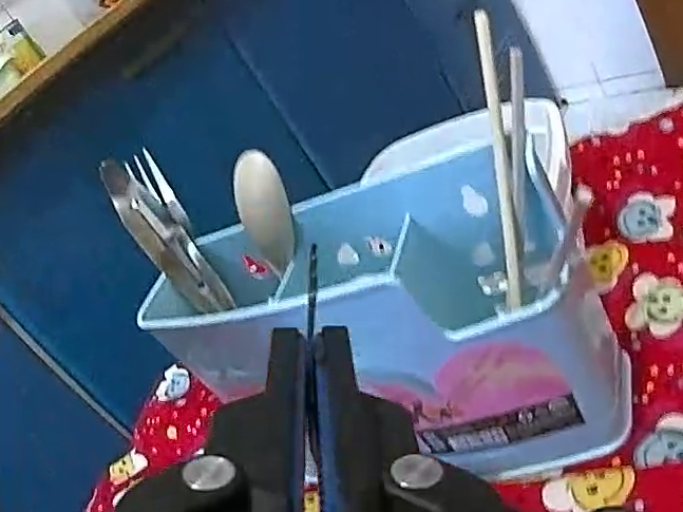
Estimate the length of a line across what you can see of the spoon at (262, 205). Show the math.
Actual size ≈ 6.1 cm
Endpoints: (246, 150), (283, 273)
Size in the image = √((283 − 246)² + (273 − 150)²) = 128 px
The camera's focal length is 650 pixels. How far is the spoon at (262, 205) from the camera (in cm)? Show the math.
Distance from the camera = focal length × actual size / size in the image = 650 × 6.1 / 128 = 31.0 cm
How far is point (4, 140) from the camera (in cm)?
65.6
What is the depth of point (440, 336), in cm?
22.6
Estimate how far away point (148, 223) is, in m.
0.327
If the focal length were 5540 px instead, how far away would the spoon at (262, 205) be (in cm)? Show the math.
Distance from the camera = focal length × actual size / size in the image = 5540 × 6.1 / 128 = 264.0 cm
